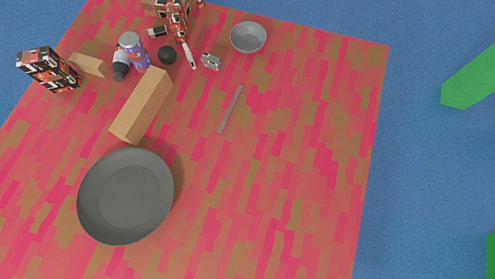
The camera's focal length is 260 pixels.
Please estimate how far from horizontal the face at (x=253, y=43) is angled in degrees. 0
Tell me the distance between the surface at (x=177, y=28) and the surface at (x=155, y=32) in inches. 4.1
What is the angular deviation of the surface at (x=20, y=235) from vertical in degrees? 90
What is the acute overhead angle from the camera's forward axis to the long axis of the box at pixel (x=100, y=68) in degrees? 70
